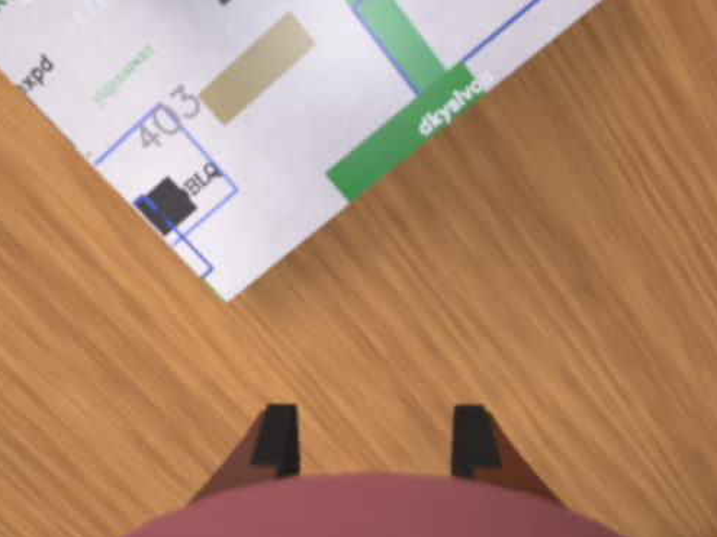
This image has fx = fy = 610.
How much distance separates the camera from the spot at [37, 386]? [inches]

Around 6.9 in.

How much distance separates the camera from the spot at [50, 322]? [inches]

The spot at [50, 322] sits about 6.7 in away.

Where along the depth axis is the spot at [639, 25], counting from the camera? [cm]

I'd say 14.2 cm.

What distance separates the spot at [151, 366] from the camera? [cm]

Estimated at 17.4 cm.

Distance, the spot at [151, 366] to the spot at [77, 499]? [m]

Just about 0.054 m.

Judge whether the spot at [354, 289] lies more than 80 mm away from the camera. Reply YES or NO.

YES

